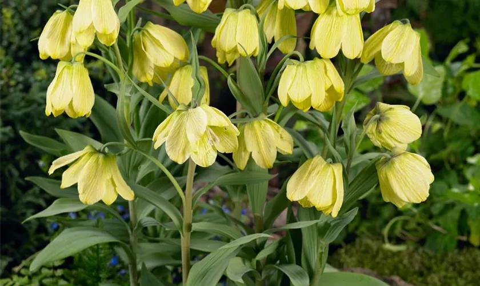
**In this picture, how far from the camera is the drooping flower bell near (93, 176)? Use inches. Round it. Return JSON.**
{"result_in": 21}

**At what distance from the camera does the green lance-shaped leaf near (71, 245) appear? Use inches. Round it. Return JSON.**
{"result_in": 23}

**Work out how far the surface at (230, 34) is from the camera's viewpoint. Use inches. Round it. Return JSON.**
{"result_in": 21}

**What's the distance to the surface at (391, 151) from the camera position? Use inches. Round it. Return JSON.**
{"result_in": 21}

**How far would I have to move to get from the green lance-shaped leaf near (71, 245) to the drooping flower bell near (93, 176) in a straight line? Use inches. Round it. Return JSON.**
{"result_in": 3}

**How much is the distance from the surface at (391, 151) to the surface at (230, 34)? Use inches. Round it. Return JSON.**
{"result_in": 4}

